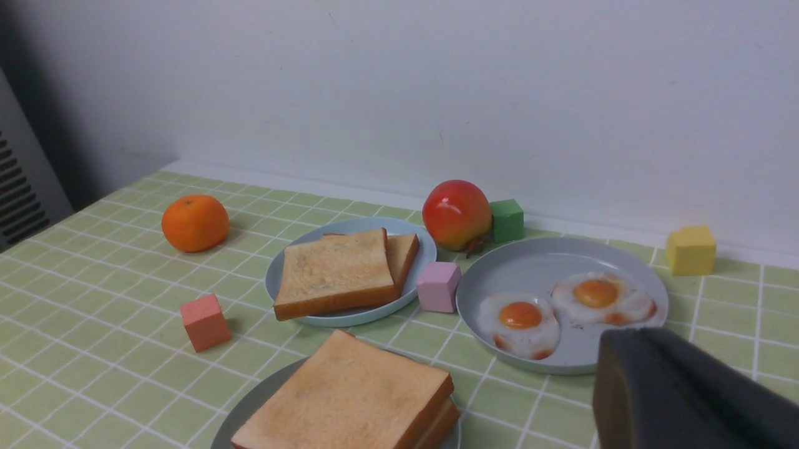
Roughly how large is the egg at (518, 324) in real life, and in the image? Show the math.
Real size ≈ 7.6 cm
Endpoints: (478, 315), (560, 334)
Apparent size = sqrt((560 - 478)^2 + (334 - 315)^2) = 84 px
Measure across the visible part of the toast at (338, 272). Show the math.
Real size ≈ 10.9 cm
Endpoints: (281, 282), (388, 265)
Apparent size = sqrt((388 - 281)^2 + (282 - 265)^2) = 108 px
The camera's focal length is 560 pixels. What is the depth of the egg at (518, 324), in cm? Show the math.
Distance from the camera = focal length * real size / apparent size = 560 * 7.6 / 84 = 50.7 cm
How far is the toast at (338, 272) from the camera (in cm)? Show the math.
Distance from the camera = focal length * real size / apparent size = 560 * 10.9 / 108 = 56.5 cm
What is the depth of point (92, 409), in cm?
50.6
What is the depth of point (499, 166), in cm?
67.9
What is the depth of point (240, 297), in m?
0.623
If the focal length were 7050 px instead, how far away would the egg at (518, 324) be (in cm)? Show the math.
Distance from the camera = focal length * real size / apparent size = 7050 * 7.6 / 84 = 637.9 cm
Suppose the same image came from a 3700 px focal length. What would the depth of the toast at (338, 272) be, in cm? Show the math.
Distance from the camera = focal length * real size / apparent size = 3700 * 10.9 / 108 = 373.4 cm
